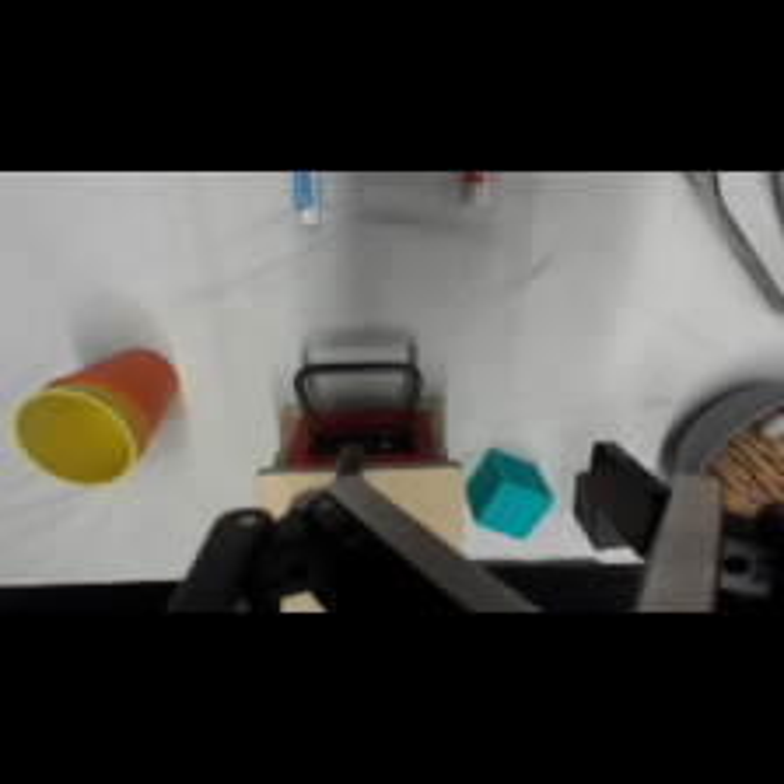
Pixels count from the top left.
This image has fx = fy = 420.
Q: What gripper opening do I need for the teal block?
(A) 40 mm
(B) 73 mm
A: B
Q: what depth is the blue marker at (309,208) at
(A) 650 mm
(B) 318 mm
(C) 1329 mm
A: B
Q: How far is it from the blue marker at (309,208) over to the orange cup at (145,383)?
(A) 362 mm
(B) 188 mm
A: B
